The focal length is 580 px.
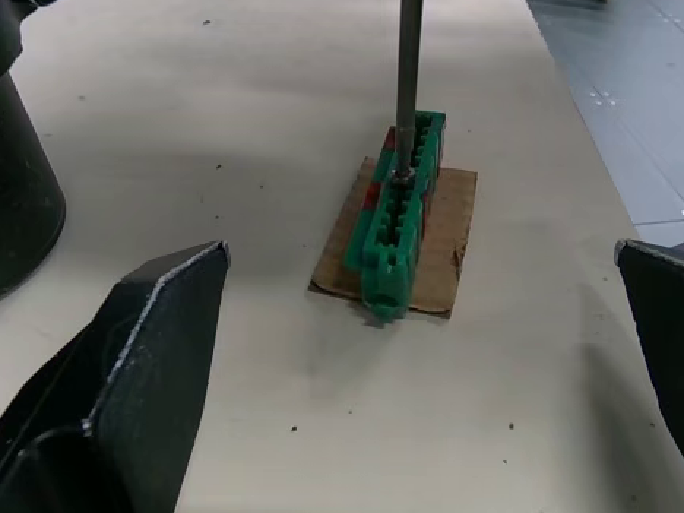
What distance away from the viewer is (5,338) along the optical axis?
0.354 ft

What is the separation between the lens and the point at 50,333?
0.108 meters

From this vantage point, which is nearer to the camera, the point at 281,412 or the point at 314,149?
the point at 281,412

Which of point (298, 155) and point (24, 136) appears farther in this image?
point (298, 155)

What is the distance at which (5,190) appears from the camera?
0.106 m

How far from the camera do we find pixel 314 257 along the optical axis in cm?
12.0

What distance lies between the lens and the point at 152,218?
0.128 metres

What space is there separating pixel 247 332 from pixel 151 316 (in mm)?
37

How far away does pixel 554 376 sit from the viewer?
103mm

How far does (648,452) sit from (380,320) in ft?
0.168

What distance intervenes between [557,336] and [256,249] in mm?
63

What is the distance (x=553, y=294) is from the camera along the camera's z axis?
0.374 ft

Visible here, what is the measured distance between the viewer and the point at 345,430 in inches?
3.80

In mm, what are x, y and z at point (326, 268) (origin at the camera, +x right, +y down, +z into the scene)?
(-3, 2, 119)

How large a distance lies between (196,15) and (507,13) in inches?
4.37

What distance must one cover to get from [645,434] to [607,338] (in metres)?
0.019

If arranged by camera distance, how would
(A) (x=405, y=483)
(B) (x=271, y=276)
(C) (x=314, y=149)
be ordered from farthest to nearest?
(C) (x=314, y=149)
(B) (x=271, y=276)
(A) (x=405, y=483)

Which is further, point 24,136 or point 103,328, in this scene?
point 24,136

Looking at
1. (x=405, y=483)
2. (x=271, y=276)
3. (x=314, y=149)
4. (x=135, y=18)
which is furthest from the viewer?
(x=135, y=18)

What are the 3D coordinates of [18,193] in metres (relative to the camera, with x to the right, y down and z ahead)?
(-0.060, -0.012, 0.109)

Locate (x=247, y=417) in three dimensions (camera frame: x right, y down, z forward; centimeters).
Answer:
(-1.6, 2.6, 9.8)

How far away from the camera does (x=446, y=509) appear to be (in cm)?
8.8
